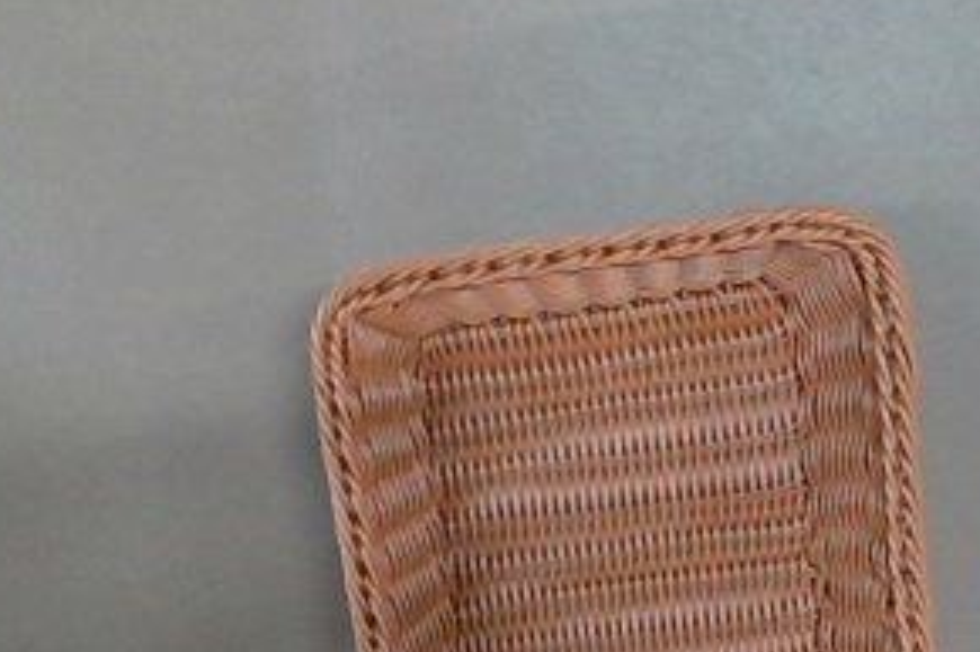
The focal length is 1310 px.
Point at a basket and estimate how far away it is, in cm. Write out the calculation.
Location: (620, 457)
Opposite edges: (361, 642), (925, 579)
Apparent size = √((925 − 361)² + (642 − 579)²) = 568 px
Physical size ≈ 24.0 cm
Depth = focal length × physical size ÷ apparent size = 1310 × 24.0 ÷ 568 = 55.4 cm
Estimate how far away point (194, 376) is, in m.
0.599
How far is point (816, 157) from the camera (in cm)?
57.5
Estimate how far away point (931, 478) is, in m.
0.599
